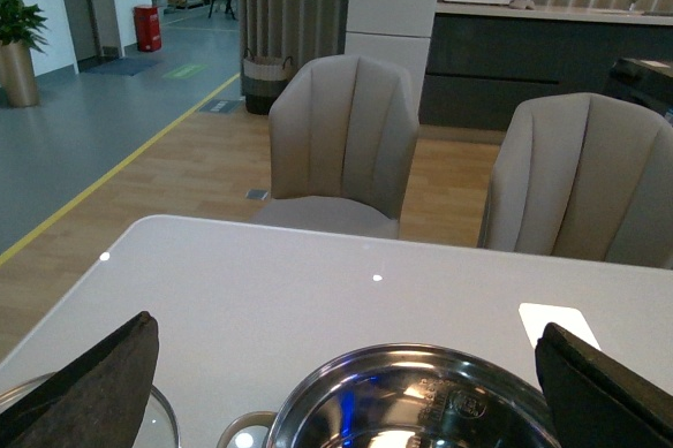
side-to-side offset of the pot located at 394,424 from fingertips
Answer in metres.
right by 0.068 meters
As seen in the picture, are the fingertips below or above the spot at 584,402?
above
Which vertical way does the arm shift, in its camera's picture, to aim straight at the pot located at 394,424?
down
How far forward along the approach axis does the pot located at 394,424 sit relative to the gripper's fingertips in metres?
0.176 meters
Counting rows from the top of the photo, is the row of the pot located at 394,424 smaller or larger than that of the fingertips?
larger
